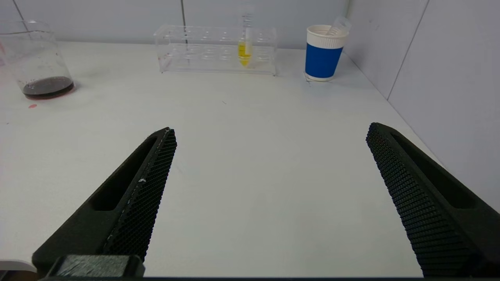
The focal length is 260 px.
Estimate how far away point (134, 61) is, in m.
0.558
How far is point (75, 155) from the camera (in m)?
0.313
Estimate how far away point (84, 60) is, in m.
0.558
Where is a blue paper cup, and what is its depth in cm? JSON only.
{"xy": [325, 45], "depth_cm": 45.7}
